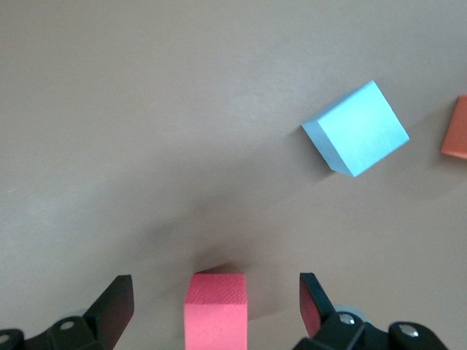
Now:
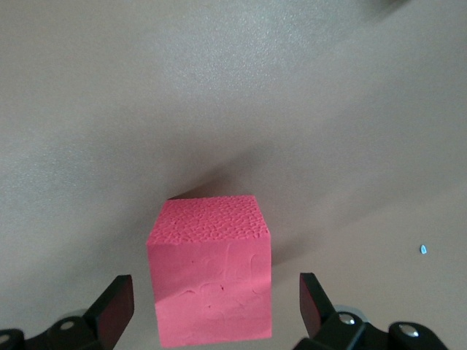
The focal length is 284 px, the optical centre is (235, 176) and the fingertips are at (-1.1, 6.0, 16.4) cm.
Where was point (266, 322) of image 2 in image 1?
out of view
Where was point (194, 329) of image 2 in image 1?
out of view
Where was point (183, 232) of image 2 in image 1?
[202, 298]
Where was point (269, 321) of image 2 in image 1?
out of view
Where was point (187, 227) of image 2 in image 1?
[205, 295]
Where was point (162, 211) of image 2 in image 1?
[191, 282]
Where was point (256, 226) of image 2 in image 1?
[241, 297]
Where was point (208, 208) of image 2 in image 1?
[216, 282]
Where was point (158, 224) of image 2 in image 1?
[189, 291]
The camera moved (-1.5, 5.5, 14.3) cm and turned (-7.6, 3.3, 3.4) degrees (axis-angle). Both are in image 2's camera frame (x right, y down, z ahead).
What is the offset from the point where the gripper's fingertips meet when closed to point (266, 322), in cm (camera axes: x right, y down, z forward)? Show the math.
In image 1: out of view, so can't triangulate
Depth ≈ 15.0 cm
Right of the camera = (x - centre x) * depth / focal length = (266 - 235) * 15.0 / 284 = 1.6 cm
Down from the camera = (y - centre y) * depth / focal length = (322 - 176) * 15.0 / 284 = 7.7 cm
From the fingertips = (right, down, depth) - fingertips = (1.6, 7.7, 15.0) - (-1.1, 6.0, 16.4) = (2.7, 1.7, -1.4) cm
Between the fingers? maybe
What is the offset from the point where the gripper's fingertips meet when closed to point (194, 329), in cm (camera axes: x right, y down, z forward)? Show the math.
In image 1: out of view, so can't triangulate
Depth ≈ 14.8 cm
Right of the camera = (x - centre x) * depth / focal length = (194 - 235) * 14.8 / 284 = -2.1 cm
Down from the camera = (y - centre y) * depth / focal length = (329 - 176) * 14.8 / 284 = 8.0 cm
From the fingertips = (right, down, depth) - fingertips = (-2.1, 8.0, 14.8) - (-1.1, 6.0, 16.4) = (-1.0, 2.0, -1.6) cm
Between the fingers? no
